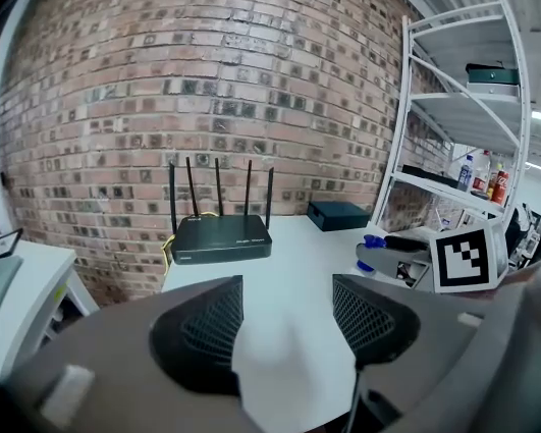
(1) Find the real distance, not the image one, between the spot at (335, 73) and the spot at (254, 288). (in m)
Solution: The distance from the spot at (335, 73) to the spot at (254, 288) is 0.772 m.
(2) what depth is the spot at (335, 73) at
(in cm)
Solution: Looking through the camera, the spot at (335, 73) is about 42.3 cm away.
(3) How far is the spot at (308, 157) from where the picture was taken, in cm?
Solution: Seen from the camera, the spot at (308, 157) lies at a depth of 56.1 cm.
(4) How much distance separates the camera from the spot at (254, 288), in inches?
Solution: The spot at (254, 288) lies at roughly 12.3 in from the camera.
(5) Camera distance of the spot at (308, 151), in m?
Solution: The estimated depth of the spot at (308, 151) from the camera is 0.550 m.
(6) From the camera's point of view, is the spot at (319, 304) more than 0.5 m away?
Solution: No.
